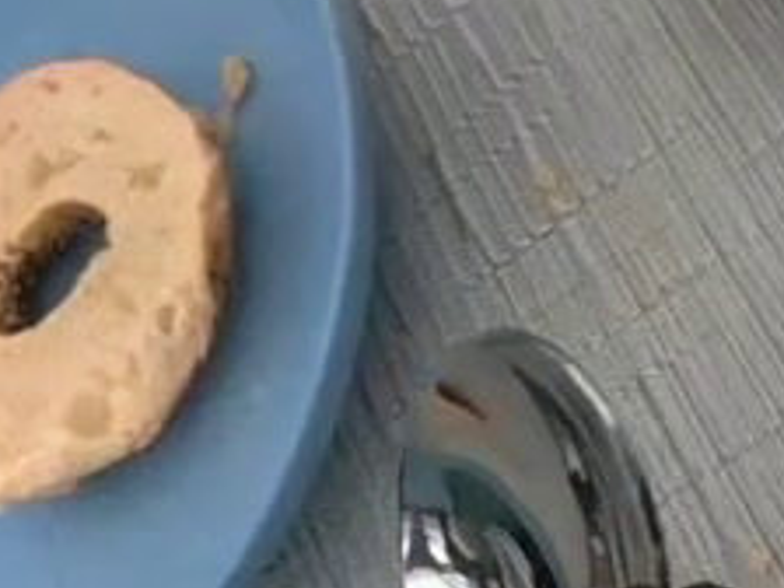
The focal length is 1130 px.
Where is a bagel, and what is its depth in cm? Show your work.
Position in the image: (29, 397)
Endpoints: (52, 64), (52, 495)
Apparent size = 495 - 64 = 431 px
True size ~ 9.2 cm
Depth = focal length * true size / apparent size = 1130 * 9.2 / 431 = 24.1 cm
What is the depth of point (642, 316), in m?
0.193
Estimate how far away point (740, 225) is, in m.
0.188
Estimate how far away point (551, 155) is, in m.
0.208
